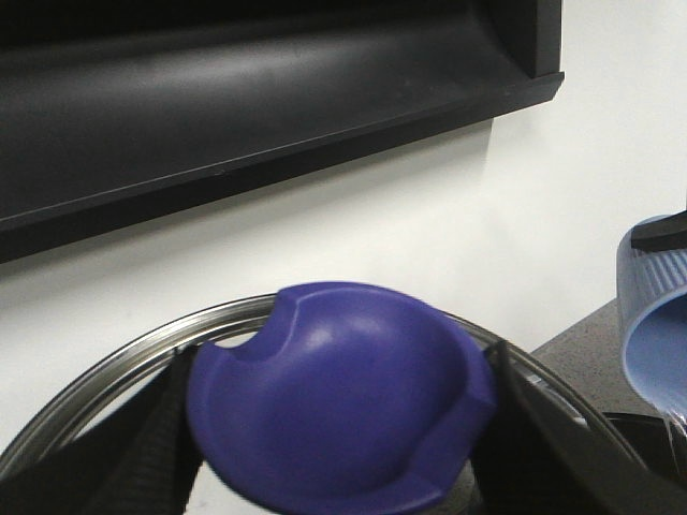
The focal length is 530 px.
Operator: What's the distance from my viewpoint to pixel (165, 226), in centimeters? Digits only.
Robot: 35.6
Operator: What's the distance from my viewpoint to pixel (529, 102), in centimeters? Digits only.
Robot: 43.8
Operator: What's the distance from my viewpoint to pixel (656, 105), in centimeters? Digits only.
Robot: 66.2
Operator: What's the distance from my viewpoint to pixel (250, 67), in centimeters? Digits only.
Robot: 33.6
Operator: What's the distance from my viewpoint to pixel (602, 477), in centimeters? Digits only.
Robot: 7.3
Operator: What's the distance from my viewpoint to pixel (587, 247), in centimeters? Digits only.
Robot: 64.5
